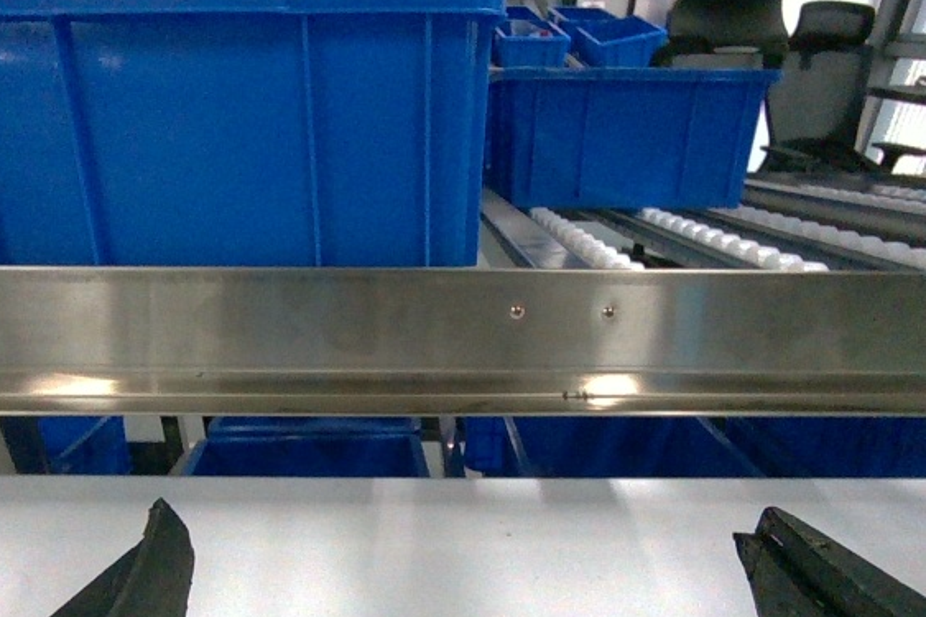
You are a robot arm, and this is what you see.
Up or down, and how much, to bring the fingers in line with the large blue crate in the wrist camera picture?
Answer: 4 mm up
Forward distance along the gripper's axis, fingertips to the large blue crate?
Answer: approximately 325 mm
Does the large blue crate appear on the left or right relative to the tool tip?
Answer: left
